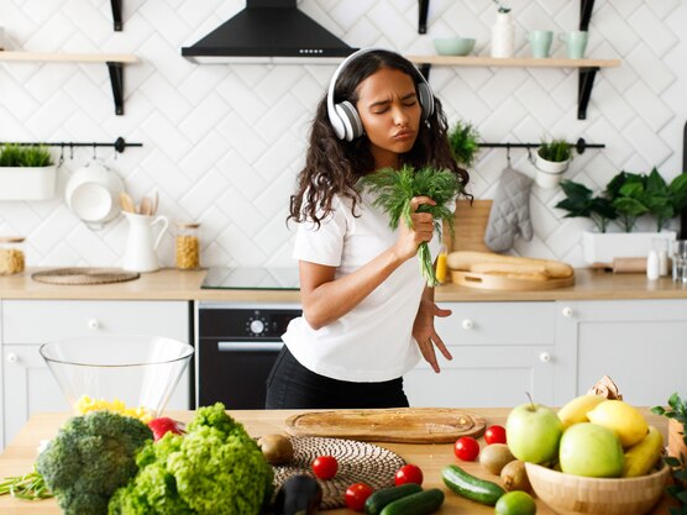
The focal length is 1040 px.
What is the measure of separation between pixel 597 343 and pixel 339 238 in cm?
179

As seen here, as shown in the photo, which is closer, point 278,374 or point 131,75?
point 278,374

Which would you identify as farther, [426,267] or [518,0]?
[518,0]

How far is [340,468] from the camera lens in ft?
6.07

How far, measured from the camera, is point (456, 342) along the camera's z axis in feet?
12.5

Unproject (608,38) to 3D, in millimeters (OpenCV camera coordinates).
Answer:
(1119, -923, 4371)

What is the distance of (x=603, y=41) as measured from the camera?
437cm

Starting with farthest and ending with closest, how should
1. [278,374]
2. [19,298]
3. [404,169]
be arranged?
[19,298]
[278,374]
[404,169]

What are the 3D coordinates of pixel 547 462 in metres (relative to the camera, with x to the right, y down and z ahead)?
(0.33, 0.33, 1.67)

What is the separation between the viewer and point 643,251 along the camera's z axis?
427cm

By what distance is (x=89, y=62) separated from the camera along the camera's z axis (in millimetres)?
4183

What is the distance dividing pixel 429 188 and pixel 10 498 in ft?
3.20

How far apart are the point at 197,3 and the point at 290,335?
6.74ft

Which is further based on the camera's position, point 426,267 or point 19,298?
point 19,298

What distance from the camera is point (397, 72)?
2.40m

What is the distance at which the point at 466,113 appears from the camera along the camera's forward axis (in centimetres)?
434

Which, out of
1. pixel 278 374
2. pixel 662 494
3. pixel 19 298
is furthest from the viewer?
pixel 19 298

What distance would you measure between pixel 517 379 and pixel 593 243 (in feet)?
2.55

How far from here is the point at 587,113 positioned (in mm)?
4383

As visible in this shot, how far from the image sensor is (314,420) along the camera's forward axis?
2143 mm

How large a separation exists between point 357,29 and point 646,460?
2922mm

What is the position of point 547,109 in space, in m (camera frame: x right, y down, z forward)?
(0.86, -0.63, 4.37)

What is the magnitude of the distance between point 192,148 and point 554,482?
293cm
